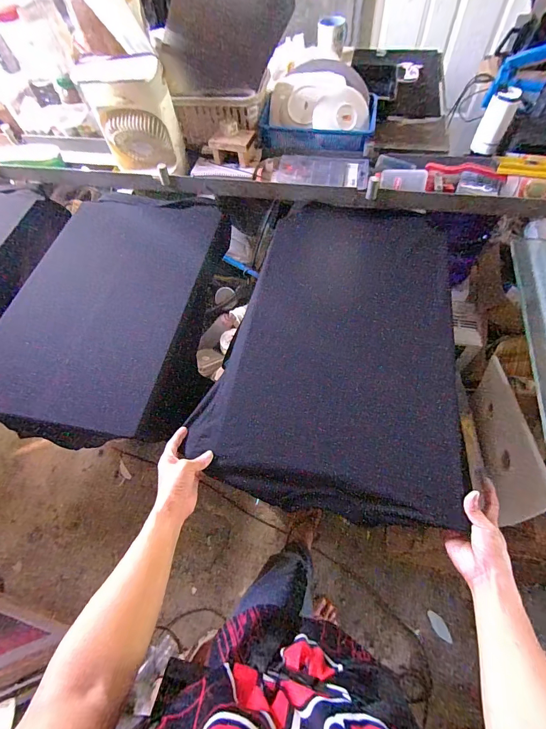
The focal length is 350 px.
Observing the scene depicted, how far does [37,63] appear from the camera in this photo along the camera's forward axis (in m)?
1.086

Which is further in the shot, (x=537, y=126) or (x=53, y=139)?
(x=53, y=139)

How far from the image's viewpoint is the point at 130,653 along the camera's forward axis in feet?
1.269

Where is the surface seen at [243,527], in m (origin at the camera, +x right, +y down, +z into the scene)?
(-0.116, 0.645, 1.375)

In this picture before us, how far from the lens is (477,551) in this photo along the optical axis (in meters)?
0.508

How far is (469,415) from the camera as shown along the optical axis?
1185 mm

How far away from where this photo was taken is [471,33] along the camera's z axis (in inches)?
72.04

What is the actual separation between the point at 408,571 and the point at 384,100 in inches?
62.73

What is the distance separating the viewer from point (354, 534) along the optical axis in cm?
133.4

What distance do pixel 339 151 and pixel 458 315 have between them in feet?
2.329

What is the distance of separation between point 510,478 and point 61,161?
176.1cm

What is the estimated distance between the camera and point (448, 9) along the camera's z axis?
181.8 cm

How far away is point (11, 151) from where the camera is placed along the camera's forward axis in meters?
1.235

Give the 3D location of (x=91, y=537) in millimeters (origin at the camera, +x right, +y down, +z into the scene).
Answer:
(-753, 717, 1443)

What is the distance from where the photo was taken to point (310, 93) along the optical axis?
0.973m

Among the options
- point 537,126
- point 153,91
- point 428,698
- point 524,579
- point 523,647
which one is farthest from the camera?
point 524,579

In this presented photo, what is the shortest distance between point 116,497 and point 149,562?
1196mm

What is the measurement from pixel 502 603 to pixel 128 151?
4.353ft

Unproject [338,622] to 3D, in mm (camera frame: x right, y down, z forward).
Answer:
(225, 885, 1189)

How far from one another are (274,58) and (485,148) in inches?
30.08

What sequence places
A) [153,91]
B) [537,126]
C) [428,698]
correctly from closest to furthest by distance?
[153,91], [537,126], [428,698]

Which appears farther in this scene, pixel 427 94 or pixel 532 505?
pixel 427 94

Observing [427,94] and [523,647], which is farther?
[427,94]
